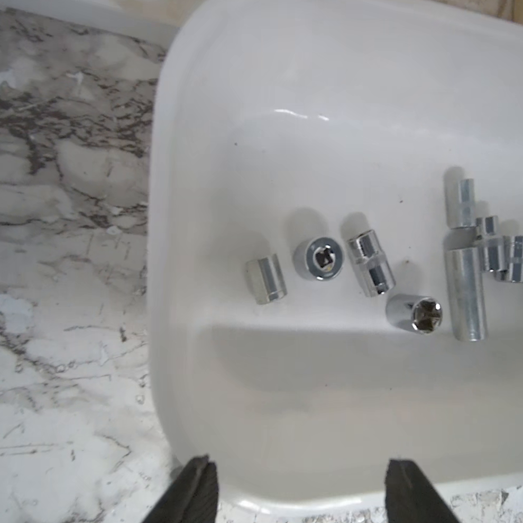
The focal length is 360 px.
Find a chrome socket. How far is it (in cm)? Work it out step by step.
Position in the image: (374, 273)
Edges: (359, 234), (382, 294)
Size in the image = √((382 - 359)² + (294 - 234)²) = 64 px
Physical size ≈ 3.2 cm
Depth = focal length · physical size / size in the image = 360 · 3.2 / 64 = 18.0 cm
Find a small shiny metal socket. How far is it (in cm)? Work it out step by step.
Position in the image: (413, 313)
Edges: (385, 311), (442, 316)
Size in the image = √((442 - 385)² + (316 - 311)²) = 57 px
Physical size ≈ 2.8 cm
Depth = focal length · physical size / size in the image = 360 · 2.8 / 57 = 17.7 cm
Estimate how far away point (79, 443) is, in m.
0.157
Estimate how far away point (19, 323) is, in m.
0.150
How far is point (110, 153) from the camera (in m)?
0.158
